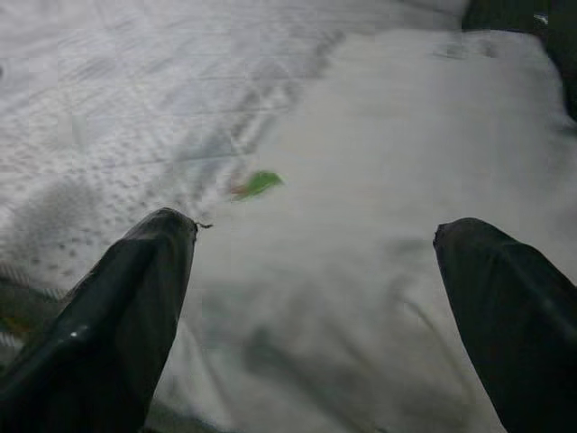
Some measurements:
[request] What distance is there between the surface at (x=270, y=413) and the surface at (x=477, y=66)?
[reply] 0.396 meters
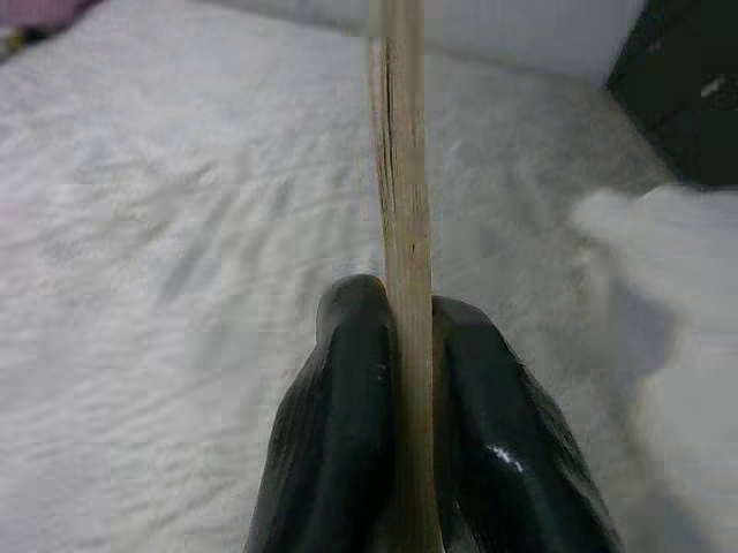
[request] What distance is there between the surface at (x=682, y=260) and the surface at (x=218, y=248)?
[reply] 0.539 meters
